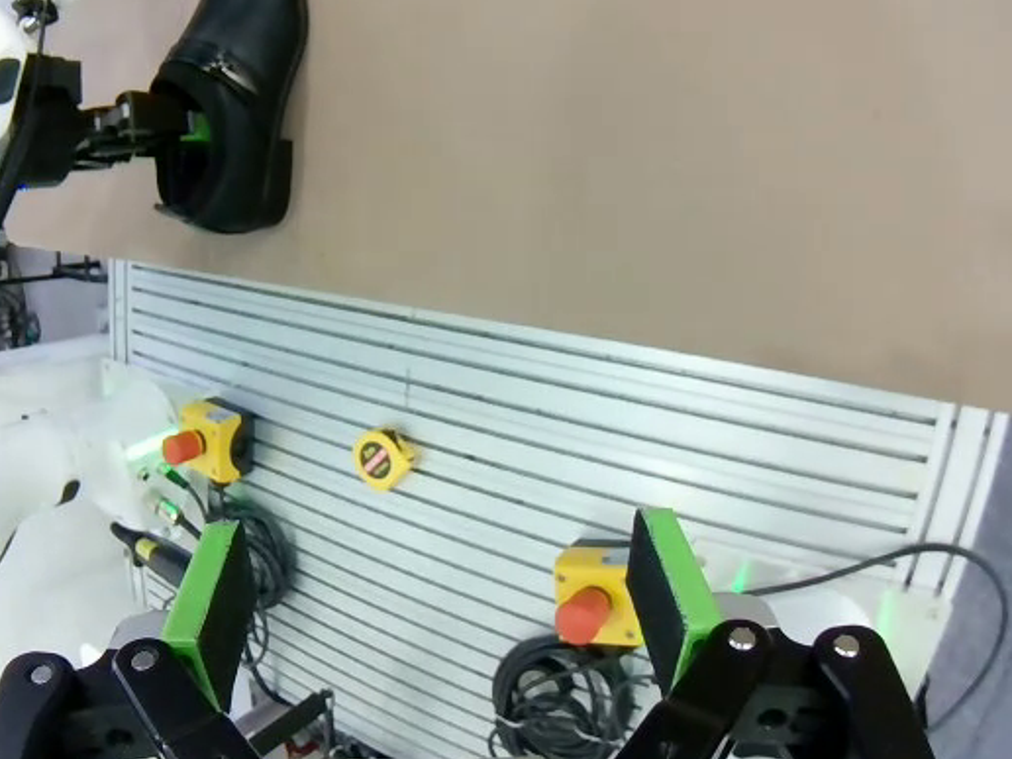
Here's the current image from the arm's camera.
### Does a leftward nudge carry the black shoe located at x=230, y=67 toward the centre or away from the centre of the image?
away from the centre

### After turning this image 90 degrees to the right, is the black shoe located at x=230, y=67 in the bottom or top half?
top

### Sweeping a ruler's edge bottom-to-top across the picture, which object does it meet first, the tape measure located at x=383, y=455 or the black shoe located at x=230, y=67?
the tape measure

